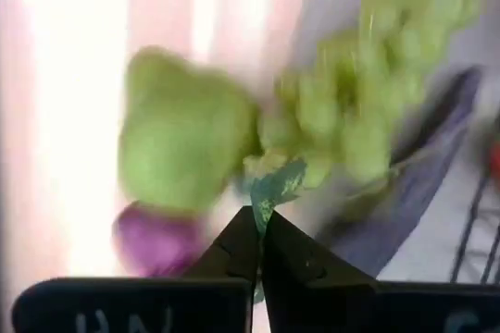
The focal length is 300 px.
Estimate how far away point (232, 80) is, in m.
0.191
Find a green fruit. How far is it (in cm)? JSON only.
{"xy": [187, 140], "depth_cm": 15.0}
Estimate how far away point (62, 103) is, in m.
0.212
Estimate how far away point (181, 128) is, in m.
0.149
